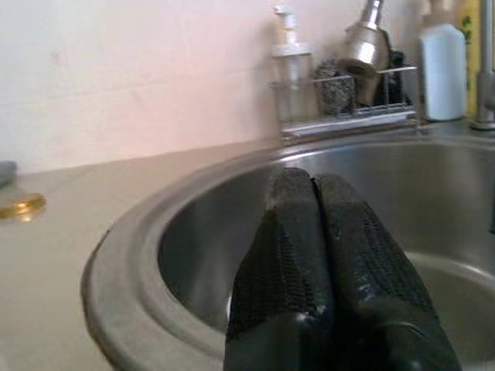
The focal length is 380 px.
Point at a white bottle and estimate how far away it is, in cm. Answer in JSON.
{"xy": [442, 41], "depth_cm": 49.5}
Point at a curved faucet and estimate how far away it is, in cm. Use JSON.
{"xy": [365, 56], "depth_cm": 31.7}
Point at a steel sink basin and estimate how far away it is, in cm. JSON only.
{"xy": [159, 275], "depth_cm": 24.0}
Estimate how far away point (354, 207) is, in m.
0.075
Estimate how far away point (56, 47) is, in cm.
53.1
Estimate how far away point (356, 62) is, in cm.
31.8
